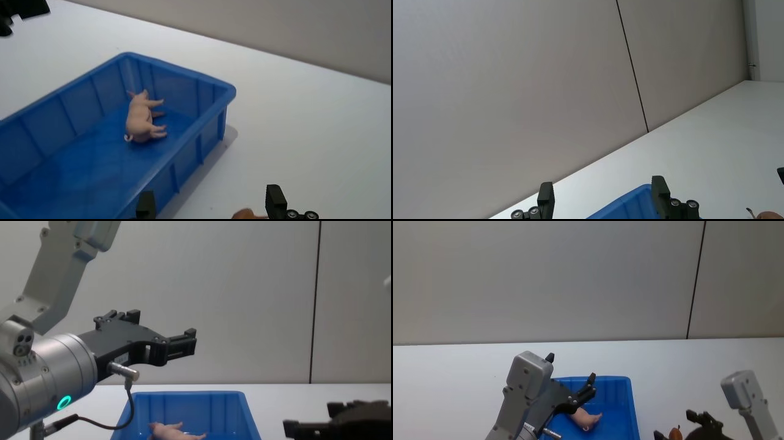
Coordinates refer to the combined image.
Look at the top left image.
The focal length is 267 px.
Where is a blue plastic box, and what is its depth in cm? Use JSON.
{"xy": [184, 80], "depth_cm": 33.6}
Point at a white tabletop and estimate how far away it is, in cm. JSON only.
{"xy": [325, 134], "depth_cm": 35.3}
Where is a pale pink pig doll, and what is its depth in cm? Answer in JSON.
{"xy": [141, 114], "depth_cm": 33.2}
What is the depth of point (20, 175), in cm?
29.2
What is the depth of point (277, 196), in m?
0.155
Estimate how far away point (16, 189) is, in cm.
28.4
